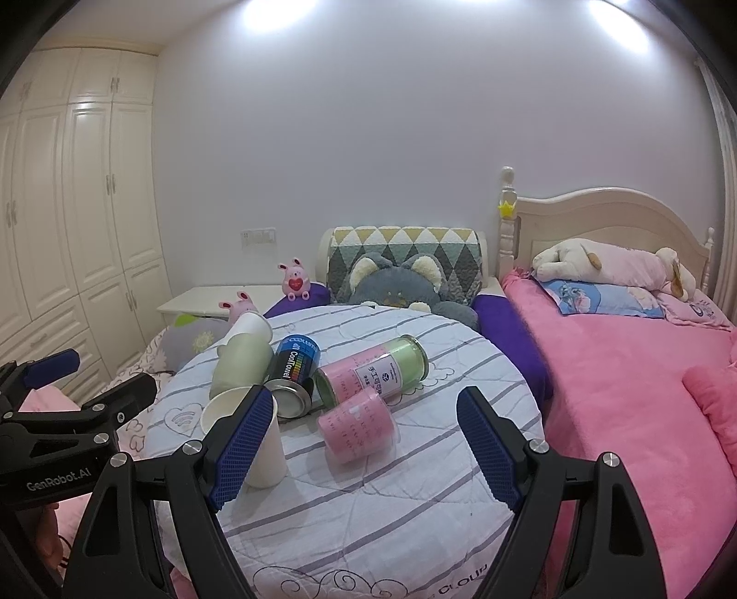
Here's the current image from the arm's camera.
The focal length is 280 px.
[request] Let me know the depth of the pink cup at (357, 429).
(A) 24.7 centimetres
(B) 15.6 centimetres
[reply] A
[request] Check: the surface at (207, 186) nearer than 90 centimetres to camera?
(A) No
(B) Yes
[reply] A
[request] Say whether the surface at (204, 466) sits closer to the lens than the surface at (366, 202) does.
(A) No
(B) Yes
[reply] B
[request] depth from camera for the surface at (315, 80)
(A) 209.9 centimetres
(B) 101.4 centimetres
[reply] B
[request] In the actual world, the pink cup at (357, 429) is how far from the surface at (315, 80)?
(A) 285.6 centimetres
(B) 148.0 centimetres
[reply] B
